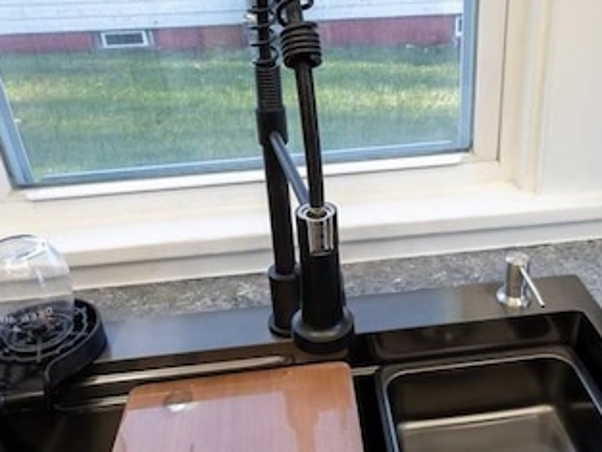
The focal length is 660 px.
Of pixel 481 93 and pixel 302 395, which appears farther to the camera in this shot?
pixel 481 93

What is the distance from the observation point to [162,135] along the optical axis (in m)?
1.06

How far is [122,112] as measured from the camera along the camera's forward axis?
1.04m

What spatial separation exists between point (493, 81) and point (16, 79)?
27.8 inches

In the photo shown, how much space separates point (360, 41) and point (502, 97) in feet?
0.79

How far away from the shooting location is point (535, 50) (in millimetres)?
927

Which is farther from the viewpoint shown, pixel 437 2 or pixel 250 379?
pixel 437 2

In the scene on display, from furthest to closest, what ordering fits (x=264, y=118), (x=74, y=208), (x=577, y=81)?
(x=74, y=208)
(x=577, y=81)
(x=264, y=118)

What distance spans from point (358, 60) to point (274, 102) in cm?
33

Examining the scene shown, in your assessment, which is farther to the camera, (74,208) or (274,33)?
(74,208)

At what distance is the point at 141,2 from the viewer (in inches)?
38.1

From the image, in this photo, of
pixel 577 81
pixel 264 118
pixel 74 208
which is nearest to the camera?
pixel 264 118

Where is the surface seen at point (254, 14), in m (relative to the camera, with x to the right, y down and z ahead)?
(-0.05, -0.22, 0.72)

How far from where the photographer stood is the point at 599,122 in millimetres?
942

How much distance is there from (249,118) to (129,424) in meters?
0.49

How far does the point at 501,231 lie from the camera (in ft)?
3.34

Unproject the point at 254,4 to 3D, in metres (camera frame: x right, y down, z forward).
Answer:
(-0.05, -0.24, 0.72)

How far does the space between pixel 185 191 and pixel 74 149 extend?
0.58 feet

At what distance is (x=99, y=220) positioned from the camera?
3.54 ft

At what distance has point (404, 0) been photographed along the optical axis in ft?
3.21

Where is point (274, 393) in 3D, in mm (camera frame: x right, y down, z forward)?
(-29, 197, 785)

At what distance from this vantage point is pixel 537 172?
3.26 ft

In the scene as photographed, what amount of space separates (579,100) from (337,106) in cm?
37
